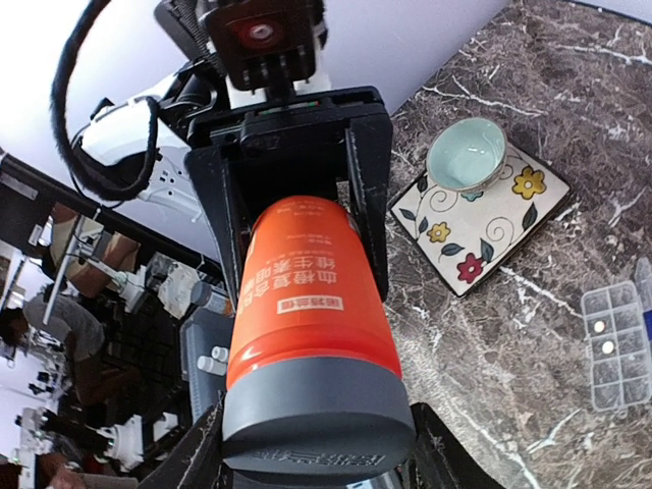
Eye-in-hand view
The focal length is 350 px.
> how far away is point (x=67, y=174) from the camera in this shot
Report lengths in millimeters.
598
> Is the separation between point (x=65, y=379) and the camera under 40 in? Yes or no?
no
